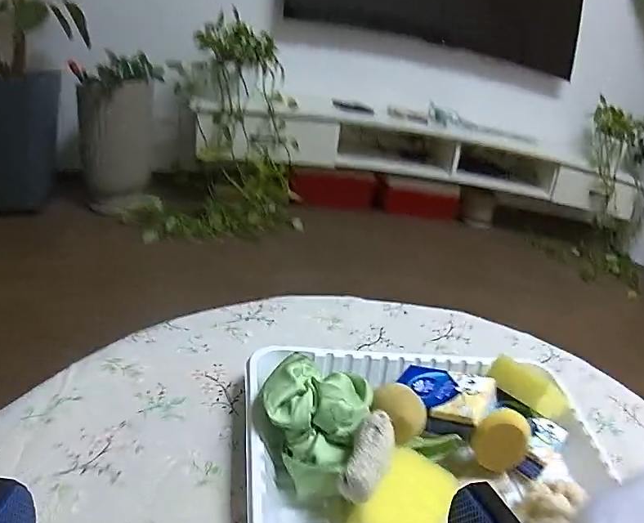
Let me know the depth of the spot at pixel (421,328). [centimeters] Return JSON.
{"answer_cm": 49.4}
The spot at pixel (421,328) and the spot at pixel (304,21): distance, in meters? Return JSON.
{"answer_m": 1.719}
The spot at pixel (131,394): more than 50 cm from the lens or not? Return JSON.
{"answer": false}
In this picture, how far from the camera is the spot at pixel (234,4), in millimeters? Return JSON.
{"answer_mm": 1779}
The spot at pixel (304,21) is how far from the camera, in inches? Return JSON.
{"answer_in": 73.4}
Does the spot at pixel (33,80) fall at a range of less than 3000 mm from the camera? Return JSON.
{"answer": true}
